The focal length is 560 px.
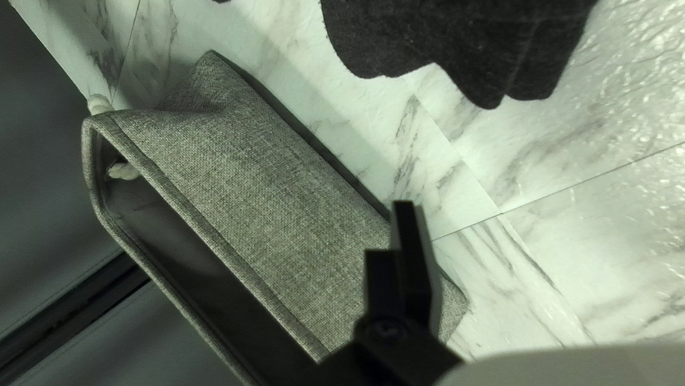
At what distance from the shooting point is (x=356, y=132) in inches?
15.93

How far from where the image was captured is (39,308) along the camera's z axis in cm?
63.1

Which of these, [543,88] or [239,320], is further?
[239,320]

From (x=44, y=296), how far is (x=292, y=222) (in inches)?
16.07

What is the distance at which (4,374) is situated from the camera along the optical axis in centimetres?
59.7

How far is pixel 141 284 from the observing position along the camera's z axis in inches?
27.27

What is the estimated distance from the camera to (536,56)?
0.25m

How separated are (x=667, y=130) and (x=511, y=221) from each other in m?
0.11

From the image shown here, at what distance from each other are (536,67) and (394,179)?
164mm

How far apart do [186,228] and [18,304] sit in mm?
248

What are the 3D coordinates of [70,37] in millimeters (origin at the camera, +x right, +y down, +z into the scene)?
(-308, -175, 643)

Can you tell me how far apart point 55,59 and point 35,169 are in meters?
0.14

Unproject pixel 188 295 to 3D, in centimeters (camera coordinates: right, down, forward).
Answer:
(-15.1, 10.1, 54.0)

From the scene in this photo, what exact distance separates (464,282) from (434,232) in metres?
0.05

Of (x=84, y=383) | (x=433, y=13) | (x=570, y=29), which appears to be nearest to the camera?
(x=433, y=13)

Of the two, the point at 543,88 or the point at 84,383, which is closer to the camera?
the point at 543,88

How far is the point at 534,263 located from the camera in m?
0.36

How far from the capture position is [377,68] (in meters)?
0.29

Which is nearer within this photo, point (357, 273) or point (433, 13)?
point (433, 13)

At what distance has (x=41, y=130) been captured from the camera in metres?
0.69

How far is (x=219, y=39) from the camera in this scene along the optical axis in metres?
0.45

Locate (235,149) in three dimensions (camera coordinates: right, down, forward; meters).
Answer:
(-0.075, -0.030, 0.395)

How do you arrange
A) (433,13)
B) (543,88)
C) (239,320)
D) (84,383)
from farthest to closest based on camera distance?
(84,383)
(239,320)
(543,88)
(433,13)
